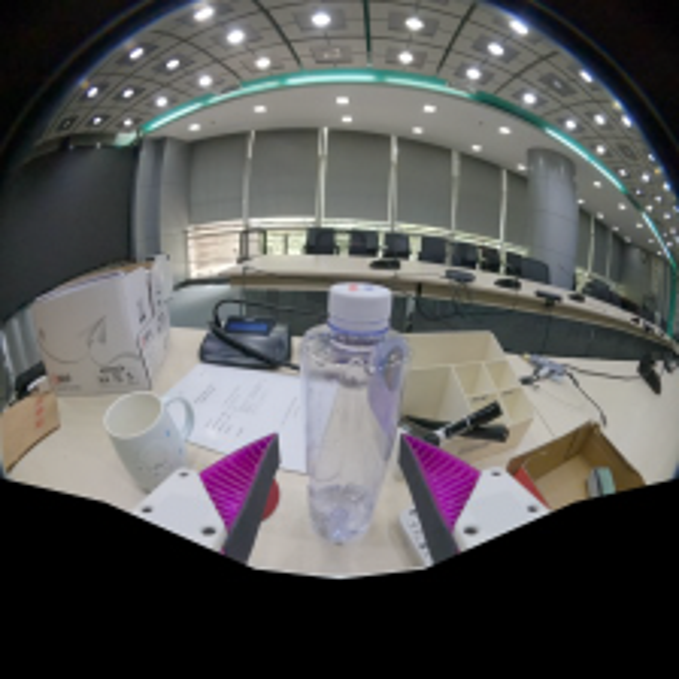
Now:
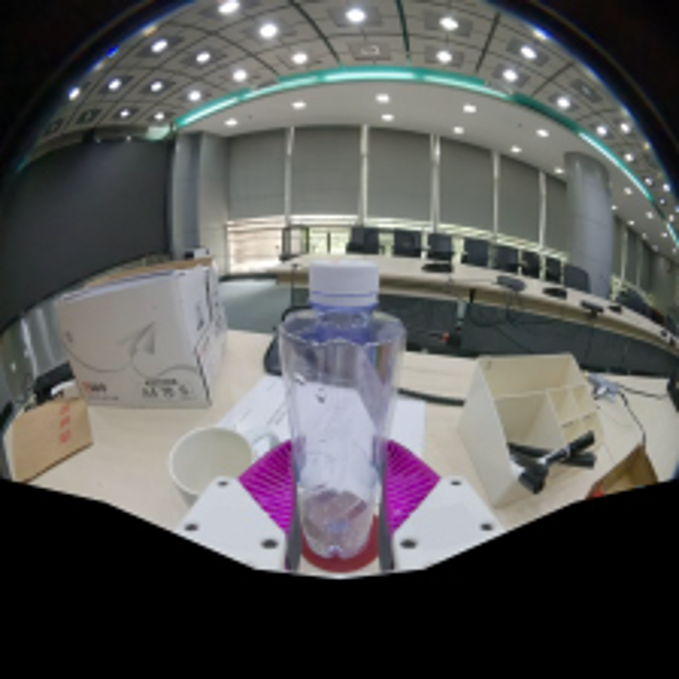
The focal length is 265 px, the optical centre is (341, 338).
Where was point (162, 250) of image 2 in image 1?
[125, 256]
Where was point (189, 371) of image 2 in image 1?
[133, 358]
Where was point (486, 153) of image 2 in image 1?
[445, 152]
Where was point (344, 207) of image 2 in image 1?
[301, 209]
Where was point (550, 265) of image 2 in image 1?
[510, 259]
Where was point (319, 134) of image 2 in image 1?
[279, 138]
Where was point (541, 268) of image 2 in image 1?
[501, 263]
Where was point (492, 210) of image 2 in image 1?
[450, 208]
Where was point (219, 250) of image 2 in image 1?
[180, 255]
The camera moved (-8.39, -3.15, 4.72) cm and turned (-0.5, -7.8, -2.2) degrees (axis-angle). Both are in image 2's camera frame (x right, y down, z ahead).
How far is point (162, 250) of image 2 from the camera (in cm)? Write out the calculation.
In image 1: (125, 256)
Lens distortion: too large to triangulate
Depth by eye ≈ 339.2 cm
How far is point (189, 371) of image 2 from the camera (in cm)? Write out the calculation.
In image 1: (133, 358)
Lens distortion: too large to triangulate
Depth by eye ≈ 35.5 cm
